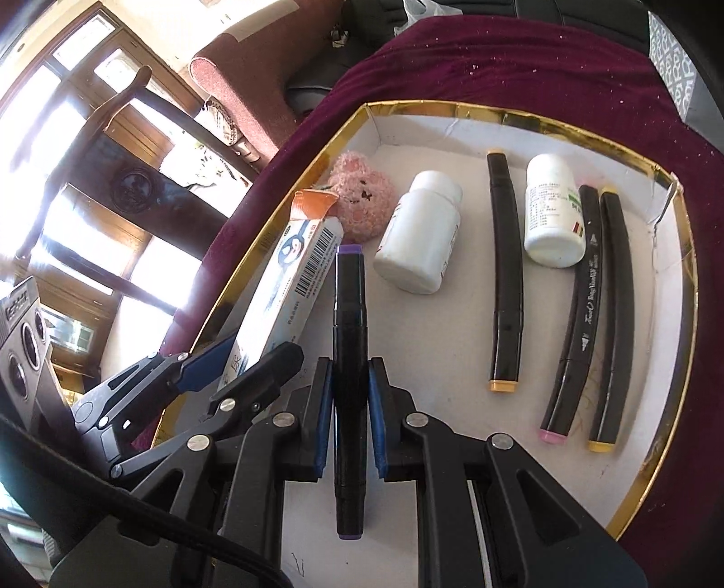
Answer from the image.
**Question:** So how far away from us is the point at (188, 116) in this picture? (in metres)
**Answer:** 0.420

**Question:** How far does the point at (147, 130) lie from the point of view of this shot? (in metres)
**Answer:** 1.844

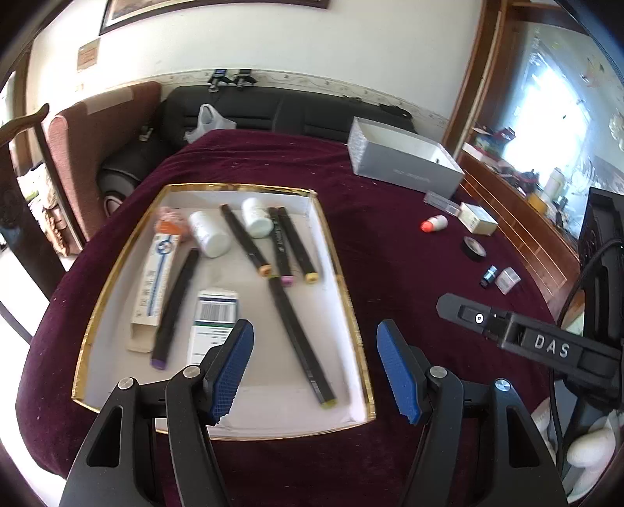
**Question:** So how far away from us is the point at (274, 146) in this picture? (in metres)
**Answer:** 0.570

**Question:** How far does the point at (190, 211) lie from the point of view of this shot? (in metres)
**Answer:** 0.316

